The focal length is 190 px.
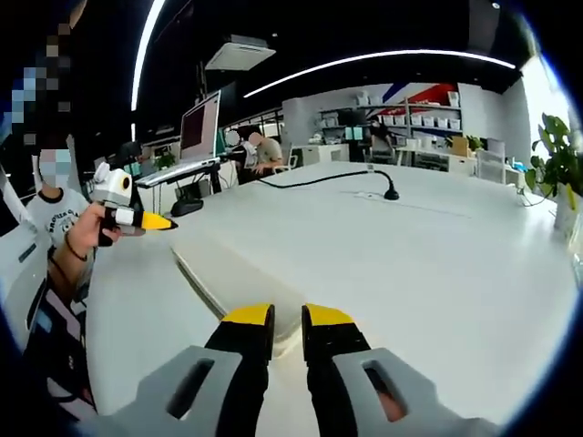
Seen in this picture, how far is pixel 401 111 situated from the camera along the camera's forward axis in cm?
367.0

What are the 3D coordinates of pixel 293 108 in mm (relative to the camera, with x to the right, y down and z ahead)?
(138, -3336, 5203)

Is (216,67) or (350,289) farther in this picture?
(216,67)

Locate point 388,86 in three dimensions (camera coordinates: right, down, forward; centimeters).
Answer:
(259.7, -345.7, 365.1)

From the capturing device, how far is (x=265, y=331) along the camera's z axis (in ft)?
0.240

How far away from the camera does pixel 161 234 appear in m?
0.362

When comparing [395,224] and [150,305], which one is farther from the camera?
[395,224]

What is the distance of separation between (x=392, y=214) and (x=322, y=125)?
5.439 m

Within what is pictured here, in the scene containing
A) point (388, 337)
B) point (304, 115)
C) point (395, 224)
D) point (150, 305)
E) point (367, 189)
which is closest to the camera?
point (388, 337)

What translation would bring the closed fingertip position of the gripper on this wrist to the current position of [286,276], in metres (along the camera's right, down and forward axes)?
(-0.014, 0.011, 0.083)

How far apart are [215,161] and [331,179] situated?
1.286ft

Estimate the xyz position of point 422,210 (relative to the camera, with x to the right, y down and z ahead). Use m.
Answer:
(0.273, -0.015, 0.327)

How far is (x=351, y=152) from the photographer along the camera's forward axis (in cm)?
396.3

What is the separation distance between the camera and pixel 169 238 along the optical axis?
338 mm

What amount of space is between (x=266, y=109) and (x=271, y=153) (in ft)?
13.081

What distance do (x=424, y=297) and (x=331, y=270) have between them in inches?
4.32

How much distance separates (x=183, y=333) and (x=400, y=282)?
0.731 ft

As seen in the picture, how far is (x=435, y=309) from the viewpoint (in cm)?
12.5

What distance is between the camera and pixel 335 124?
4.743 meters

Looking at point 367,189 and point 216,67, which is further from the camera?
point 216,67

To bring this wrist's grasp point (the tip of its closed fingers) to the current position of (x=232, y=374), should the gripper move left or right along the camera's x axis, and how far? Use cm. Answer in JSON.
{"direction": "left", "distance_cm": 2.9}

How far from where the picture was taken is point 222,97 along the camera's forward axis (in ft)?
5.062

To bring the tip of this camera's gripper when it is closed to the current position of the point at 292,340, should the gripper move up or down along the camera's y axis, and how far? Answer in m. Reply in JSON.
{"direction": "down", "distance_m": 0.040}

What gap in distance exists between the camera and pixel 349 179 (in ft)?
2.027

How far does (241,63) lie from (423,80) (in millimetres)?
4248

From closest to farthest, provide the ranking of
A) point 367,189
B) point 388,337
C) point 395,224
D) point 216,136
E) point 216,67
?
1. point 388,337
2. point 395,224
3. point 367,189
4. point 216,136
5. point 216,67

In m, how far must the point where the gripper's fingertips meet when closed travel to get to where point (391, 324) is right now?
0.083
